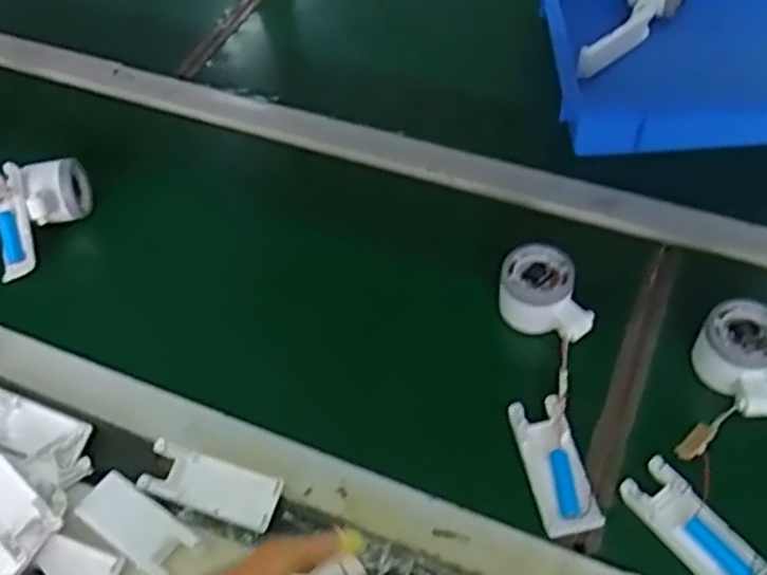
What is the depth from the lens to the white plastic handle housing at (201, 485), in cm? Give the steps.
Edges: (141, 475), (271, 520)
Physical size across the line of sight ≈ 10.4 cm
Size in the image = √((271 − 141)² + (520 − 475)²) = 138 px
Focal length ≈ 760 px
Distance = focal length × physical size / size in the image = 760 × 10.4 / 138 = 57.3 cm
